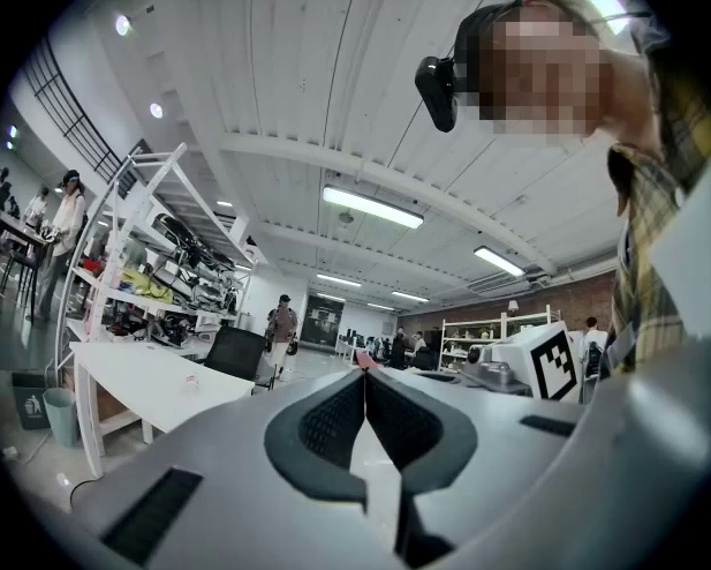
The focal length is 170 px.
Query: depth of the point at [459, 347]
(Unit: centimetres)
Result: approximately 413 cm
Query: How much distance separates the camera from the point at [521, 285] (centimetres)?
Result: approximately 289 cm
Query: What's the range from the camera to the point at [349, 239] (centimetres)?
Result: approximately 334 cm
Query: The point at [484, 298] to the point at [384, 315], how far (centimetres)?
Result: approximately 294 cm
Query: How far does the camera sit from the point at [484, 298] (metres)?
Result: approximately 4.00 m
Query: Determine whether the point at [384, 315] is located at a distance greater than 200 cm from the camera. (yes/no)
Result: yes
